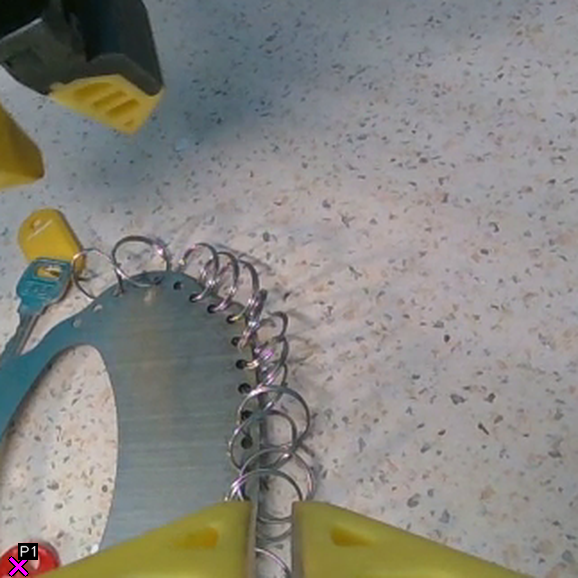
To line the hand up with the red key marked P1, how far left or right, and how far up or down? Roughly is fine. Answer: Move 81 mm to the left and 113 mm down to align with the red key marked P1.
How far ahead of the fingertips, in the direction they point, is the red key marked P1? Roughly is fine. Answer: I'd say 93 mm.
